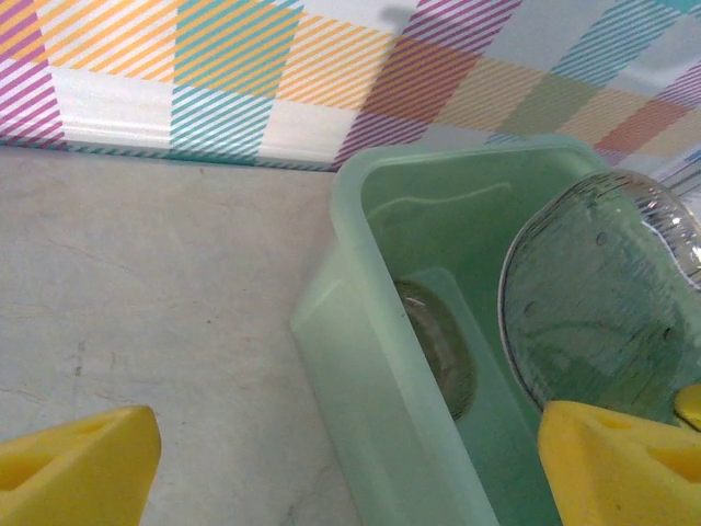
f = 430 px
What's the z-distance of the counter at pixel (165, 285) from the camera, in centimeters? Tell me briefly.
36.0 cm or so.
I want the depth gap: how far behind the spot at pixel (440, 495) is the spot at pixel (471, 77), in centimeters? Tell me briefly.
Around 21.1 cm, I think.
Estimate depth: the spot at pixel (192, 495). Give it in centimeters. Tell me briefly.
It's roughly 30.2 cm from the lens.
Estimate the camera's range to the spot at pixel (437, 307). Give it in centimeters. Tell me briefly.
Looks like 42.2 cm.
